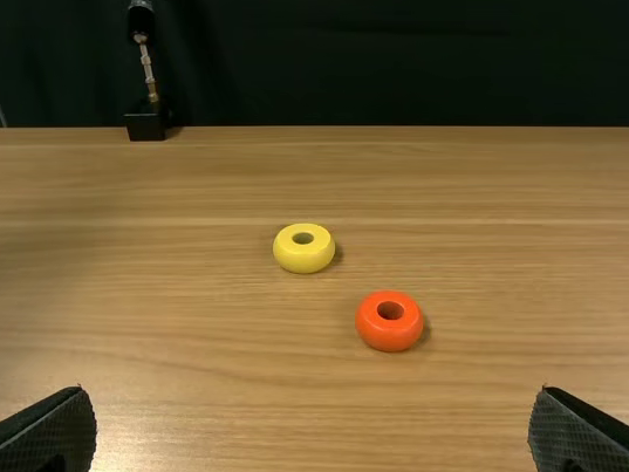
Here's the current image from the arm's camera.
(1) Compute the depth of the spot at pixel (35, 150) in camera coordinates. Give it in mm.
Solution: 555
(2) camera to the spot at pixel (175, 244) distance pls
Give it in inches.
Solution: 15
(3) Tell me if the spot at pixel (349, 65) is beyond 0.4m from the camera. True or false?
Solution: True
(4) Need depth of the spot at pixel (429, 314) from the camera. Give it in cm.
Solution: 32
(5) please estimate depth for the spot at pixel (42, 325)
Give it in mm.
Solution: 312
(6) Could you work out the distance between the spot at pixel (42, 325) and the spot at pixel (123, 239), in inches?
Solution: 4
